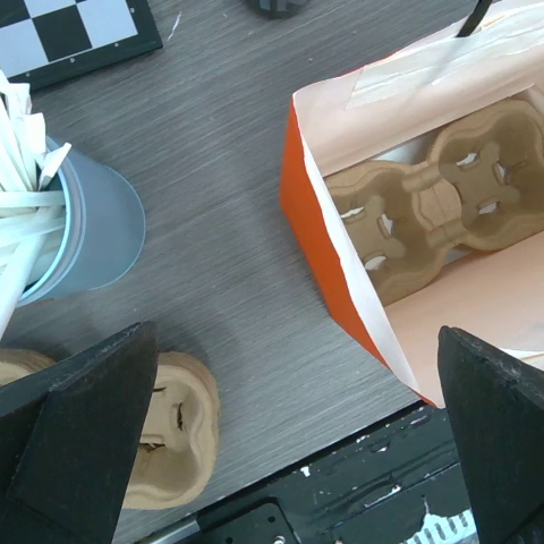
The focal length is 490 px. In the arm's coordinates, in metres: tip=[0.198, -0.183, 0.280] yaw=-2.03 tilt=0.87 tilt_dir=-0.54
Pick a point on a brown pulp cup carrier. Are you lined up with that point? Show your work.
Brown pulp cup carrier: pixel (479, 197)
Going straight down, the gripper lands at: (272, 294)
Error right in the picture ≈ 0.177 m
Error up in the picture ≈ 0.082 m
Picture right, in the arm's axes = (cos(yaw), sin(yaw)) = (cos(-2.03), sin(-2.03)) = (-0.443, -0.896)
Picture up, in the arm's axes = (-sin(yaw), cos(yaw)) = (0.896, -0.443)
Move = error right * picture right + error up * picture up = 0.177 * (-0.443, -0.896) + 0.082 * (0.896, -0.443) = (-0.005, -0.195) m
Goal = tip + move = (0.198, -0.183) + (-0.005, -0.195) = (0.193, -0.378) m
Distance to move = sqrt((-0.005)^2 + (-0.195)^2) = 0.195 m
Lined up (within 0.02 m)? 0.195 >= 0.02, so no
